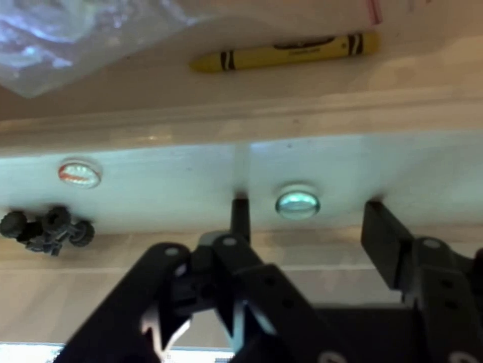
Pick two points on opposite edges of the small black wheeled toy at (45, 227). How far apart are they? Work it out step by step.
Physical span ≈ 2.1 cm
Edge pixels: (44, 213), (49, 254)
Apparent span = √((49 − 44)² + (254 − 213)²) = 41 px
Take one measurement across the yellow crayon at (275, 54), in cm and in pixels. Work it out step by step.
Physical span ≈ 9.1 cm
Edge pixels: (189, 66), (379, 41)
Apparent span = √((379 − 189)² + (66 − 41)²) = 192 px
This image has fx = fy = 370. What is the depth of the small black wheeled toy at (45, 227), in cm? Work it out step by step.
Distance = focal length × physical span / apparent span = 370 × 2.1 / 41 = 19.0 cm
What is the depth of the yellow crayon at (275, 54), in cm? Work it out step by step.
Distance = focal length × physical span / apparent span = 370 × 9.1 / 192 = 17.5 cm
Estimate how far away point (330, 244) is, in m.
0.187
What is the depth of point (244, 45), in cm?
17.8
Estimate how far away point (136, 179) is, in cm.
15.1
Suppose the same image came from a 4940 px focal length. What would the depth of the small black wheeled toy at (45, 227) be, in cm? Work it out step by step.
Distance = focal length × physical span / apparent span = 4940 × 2.1 / 41 = 253.0 cm
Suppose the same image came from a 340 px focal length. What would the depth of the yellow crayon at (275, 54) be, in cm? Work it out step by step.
Distance = focal length × physical span / apparent span = 340 × 9.1 / 192 = 16.1 cm
